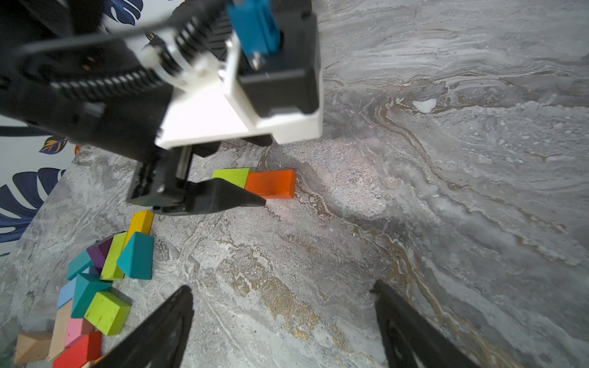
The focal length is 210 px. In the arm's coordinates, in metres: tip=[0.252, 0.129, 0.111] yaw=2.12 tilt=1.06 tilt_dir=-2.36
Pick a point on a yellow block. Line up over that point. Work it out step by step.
Yellow block: pixel (142, 220)
Where the gripper would land: (332, 306)
Gap right in the picture ≈ -0.271 m
Gap up in the picture ≈ 0.105 m
Picture right, in the arm's axes = (cos(yaw), sin(yaw)) = (cos(2.12), sin(2.12)) = (-0.522, 0.853)
Picture up, in the arm's axes = (-sin(yaw), cos(yaw)) = (-0.853, -0.522)
Move = gap right × picture right + gap up × picture up = -0.271 × (-0.522, 0.853) + 0.105 × (-0.853, -0.522) = (0.052, -0.286) m
New position = tip + move = (0.252, 0.129) + (0.052, -0.286) = (0.304, -0.157) m
Length of the move = √(0.052² + (-0.286)²) = 0.291 m
Lined up before moving (within 0.02 m)? 0.291 ≥ 0.02, so no
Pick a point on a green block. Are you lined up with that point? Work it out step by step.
Green block: pixel (111, 271)
Where the gripper would land: (332, 306)
Gap right in the picture ≈ -0.300 m
Gap up in the picture ≈ 0.040 m
Picture right, in the arm's axes = (cos(yaw), sin(yaw)) = (cos(2.12), sin(2.12)) = (-0.522, 0.853)
Picture up, in the arm's axes = (-sin(yaw), cos(yaw)) = (-0.853, -0.522)
Move = gap right × picture right + gap up × picture up = -0.300 × (-0.522, 0.853) + 0.040 × (-0.853, -0.522) = (0.122, -0.277) m
New position = tip + move = (0.252, 0.129) + (0.122, -0.277) = (0.374, -0.148) m
Length of the move = √(0.122² + (-0.277)²) = 0.303 m
Lined up (within 0.02 m)? 0.303 ≥ 0.02, so no
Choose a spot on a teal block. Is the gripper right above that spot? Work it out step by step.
Teal block: pixel (136, 258)
Where the gripper would land: (332, 306)
Gap right in the picture ≈ -0.243 m
Gap up in the picture ≈ 0.050 m
Picture right, in the arm's axes = (cos(yaw), sin(yaw)) = (cos(2.12), sin(2.12)) = (-0.522, 0.853)
Picture up, in the arm's axes = (-sin(yaw), cos(yaw)) = (-0.853, -0.522)
Move = gap right × picture right + gap up × picture up = -0.243 × (-0.522, 0.853) + 0.050 × (-0.853, -0.522) = (0.084, -0.233) m
New position = tip + move = (0.252, 0.129) + (0.084, -0.233) = (0.336, -0.104) m
Length of the move = √(0.084² + (-0.233)²) = 0.248 m
Lined up (within 0.02 m)? 0.248 ≥ 0.02, so no
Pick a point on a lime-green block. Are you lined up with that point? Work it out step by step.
Lime-green block: pixel (107, 312)
Where the gripper would land: (332, 306)
Gap right in the picture ≈ -0.277 m
Gap up in the picture ≈ -0.006 m
Picture right, in the arm's axes = (cos(yaw), sin(yaw)) = (cos(2.12), sin(2.12)) = (-0.522, 0.853)
Picture up, in the arm's axes = (-sin(yaw), cos(yaw)) = (-0.853, -0.522)
Move = gap right × picture right + gap up × picture up = -0.277 × (-0.522, 0.853) + (-0.006) × (-0.853, -0.522) = (0.150, -0.233) m
New position = tip + move = (0.252, 0.129) + (0.150, -0.233) = (0.402, -0.104) m
Length of the move = √(0.150² + (-0.233)²) = 0.277 m
Lined up (within 0.02 m)? 0.277 ≥ 0.02, so no
